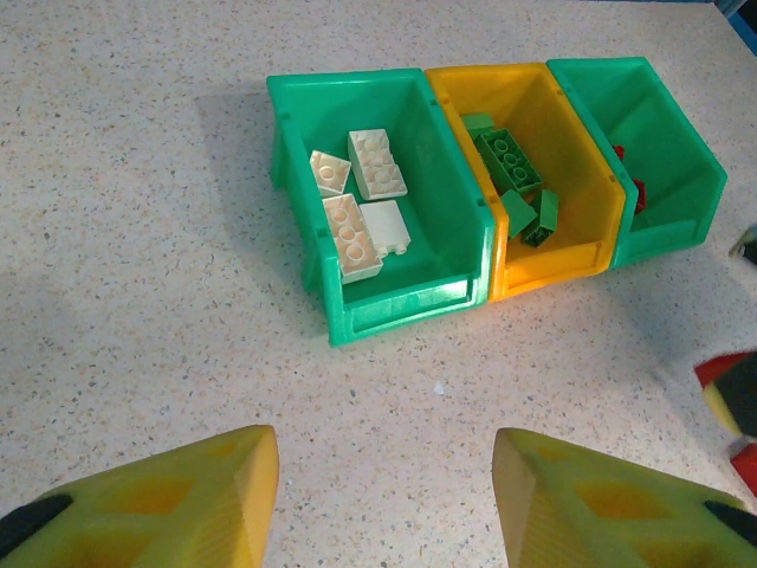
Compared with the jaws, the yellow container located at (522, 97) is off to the right.
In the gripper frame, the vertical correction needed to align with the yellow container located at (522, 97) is 1.4 inches up.
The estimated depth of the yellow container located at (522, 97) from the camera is 15.9 inches.
